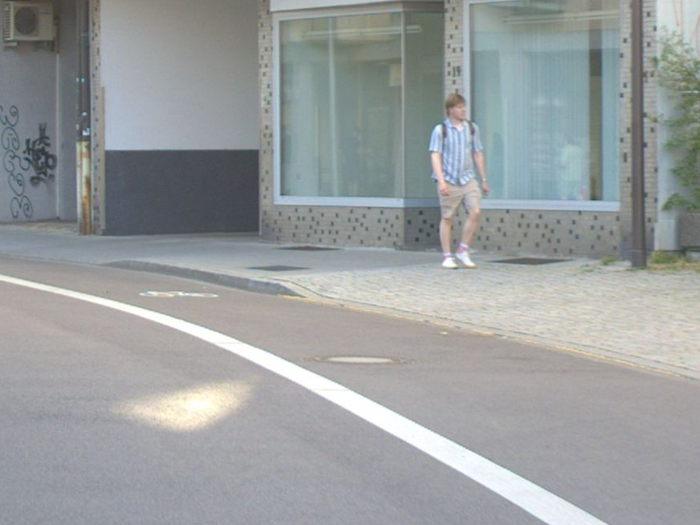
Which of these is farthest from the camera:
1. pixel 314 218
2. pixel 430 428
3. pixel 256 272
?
pixel 314 218

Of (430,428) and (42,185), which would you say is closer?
(430,428)

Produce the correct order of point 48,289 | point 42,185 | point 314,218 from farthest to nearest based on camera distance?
point 42,185 → point 314,218 → point 48,289

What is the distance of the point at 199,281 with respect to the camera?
92.5 ft

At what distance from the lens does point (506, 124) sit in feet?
104

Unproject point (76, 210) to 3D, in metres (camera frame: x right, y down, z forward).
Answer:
(-3.94, -0.75, 39.70)

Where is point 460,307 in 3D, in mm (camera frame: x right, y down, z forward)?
(982, 400, 24619)

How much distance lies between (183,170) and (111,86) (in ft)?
5.17

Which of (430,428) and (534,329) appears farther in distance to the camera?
(534,329)

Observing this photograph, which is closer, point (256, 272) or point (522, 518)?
point (522, 518)

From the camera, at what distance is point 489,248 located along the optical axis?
29.9 meters

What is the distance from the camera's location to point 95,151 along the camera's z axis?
42751mm

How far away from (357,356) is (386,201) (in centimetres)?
1405

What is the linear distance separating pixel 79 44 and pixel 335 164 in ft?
27.4

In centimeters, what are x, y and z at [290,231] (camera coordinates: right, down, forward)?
(-73, -39, 3416)

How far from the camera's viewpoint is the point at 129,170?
39.2 metres

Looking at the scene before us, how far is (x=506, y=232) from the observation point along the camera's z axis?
31427 millimetres

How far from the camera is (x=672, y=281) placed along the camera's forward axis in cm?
2617

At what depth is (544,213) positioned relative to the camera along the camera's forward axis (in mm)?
30965

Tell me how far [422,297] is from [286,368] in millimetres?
7175

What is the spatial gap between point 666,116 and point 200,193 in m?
12.4

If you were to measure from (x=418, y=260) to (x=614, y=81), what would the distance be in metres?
3.53

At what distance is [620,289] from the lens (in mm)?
25635
